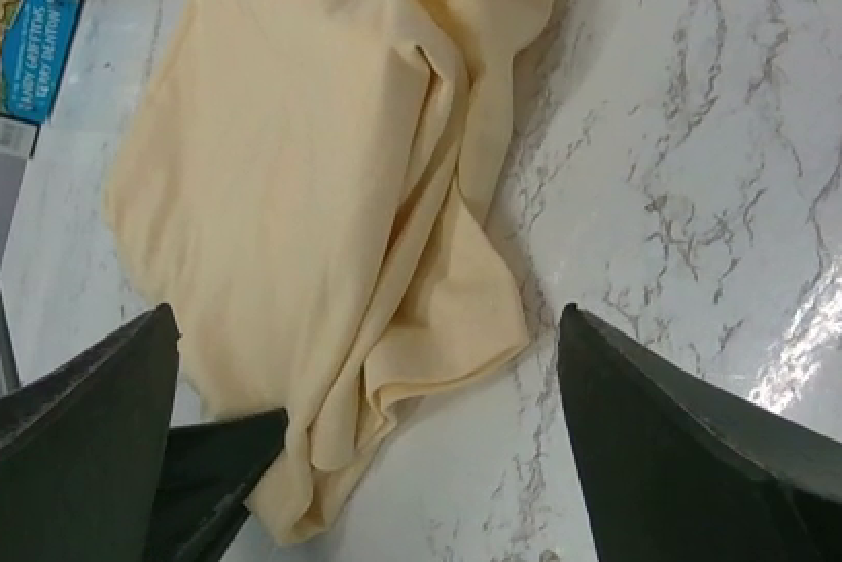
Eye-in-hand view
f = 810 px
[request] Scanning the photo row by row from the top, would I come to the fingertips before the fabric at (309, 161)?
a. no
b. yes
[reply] a.
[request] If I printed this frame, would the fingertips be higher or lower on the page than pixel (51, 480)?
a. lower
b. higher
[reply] b.
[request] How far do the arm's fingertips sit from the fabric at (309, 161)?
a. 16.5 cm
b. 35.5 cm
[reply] a.
